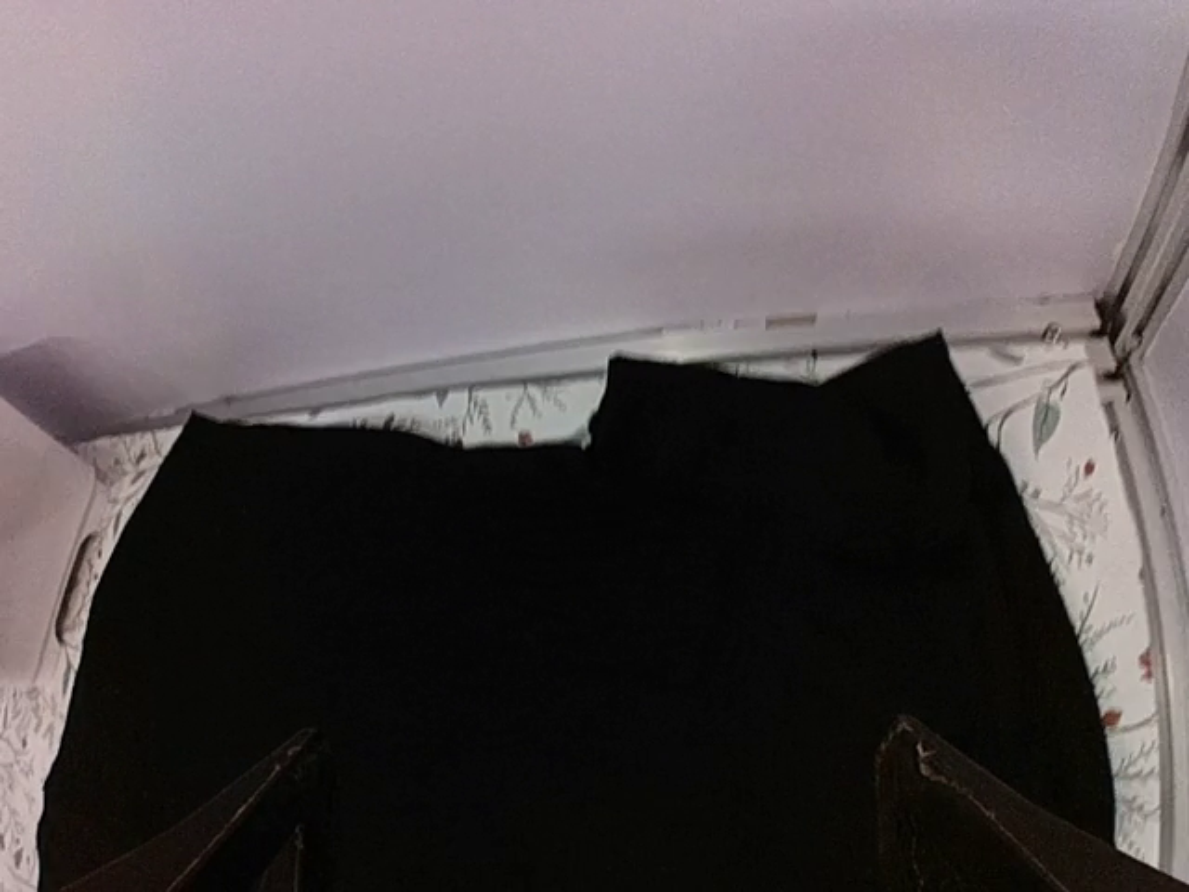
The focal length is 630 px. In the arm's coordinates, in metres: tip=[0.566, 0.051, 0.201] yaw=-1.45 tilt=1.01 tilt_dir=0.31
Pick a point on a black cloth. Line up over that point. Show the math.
Black cloth: pixel (614, 664)
Where the gripper would land: (728, 771)
Error right in the picture ≈ -0.049 m
Error up in the picture ≈ 0.053 m
Picture right, in the arm's axes = (cos(yaw), sin(yaw)) = (cos(-1.45), sin(-1.45)) = (0.121, -0.993)
Picture up, in the arm's axes = (-sin(yaw), cos(yaw)) = (0.993, 0.121)
Move = error right * picture right + error up * picture up = -0.049 * (0.121, -0.993) + 0.053 * (0.993, 0.121) = (0.047, 0.055) m
Goal = tip + move = (0.566, 0.051) + (0.047, 0.055) = (0.613, 0.106) m
Distance to move = sqrt(0.047^2 + 0.055^2) = 0.072 m
Lined up before the move (within 0.02 m)? 0.072 >= 0.02, so no
